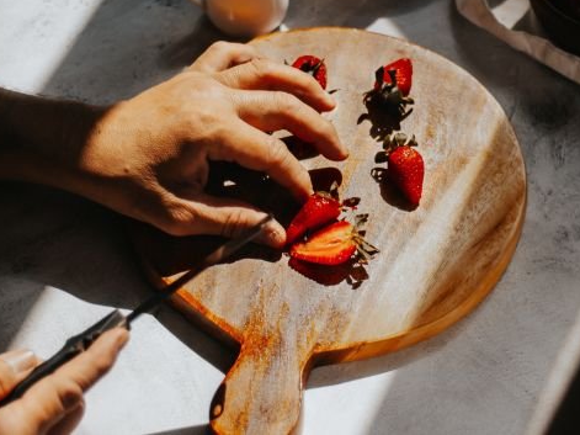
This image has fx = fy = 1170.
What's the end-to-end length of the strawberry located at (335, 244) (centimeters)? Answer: 5.4 centimeters
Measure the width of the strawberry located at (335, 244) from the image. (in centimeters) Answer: 2.6 centimeters
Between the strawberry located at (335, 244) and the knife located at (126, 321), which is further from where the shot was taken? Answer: the strawberry
